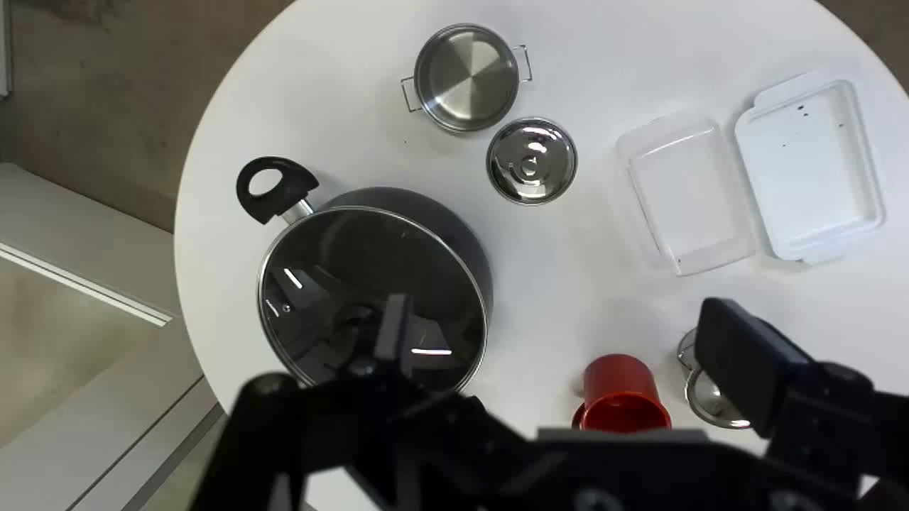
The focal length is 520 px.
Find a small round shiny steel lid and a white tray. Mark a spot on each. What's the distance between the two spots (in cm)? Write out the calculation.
Small round shiny steel lid: at (531, 157), depth ≈ 54.5 cm
White tray: at (799, 132), depth ≈ 48.1 cm
Difference across the image ≈ 23.8 cm
Depth difference = 54.5 - 48.1 = 6.4 cm
Total distance = √(difference across the image² + depth difference²) = √(23.8² + 6.4²) = 24.6 cm
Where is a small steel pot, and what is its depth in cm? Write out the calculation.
Pixel: (465, 79)
Edge pixels: (418, 54), (513, 101)
Size in pixels = √((513 - 418)² + (101 - 54)²) = 106 px
True size ≈ 10.5 cm
Distance = focal length · true size / size in pixels = 520 · 10.5 / 106 = 51.5 cm
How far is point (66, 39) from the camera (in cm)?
142.4
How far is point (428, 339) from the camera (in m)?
0.656
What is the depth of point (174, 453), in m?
1.196
